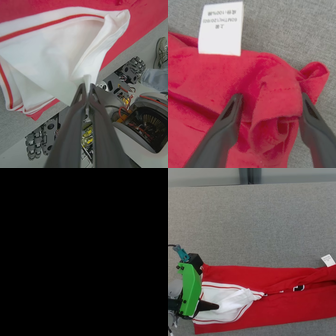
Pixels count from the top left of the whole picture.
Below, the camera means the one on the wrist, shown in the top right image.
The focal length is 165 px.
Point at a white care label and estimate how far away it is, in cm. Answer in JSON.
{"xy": [221, 29], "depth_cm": 9.9}
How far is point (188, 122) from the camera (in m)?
0.13
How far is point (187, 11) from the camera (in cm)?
13.8
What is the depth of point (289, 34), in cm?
12.3
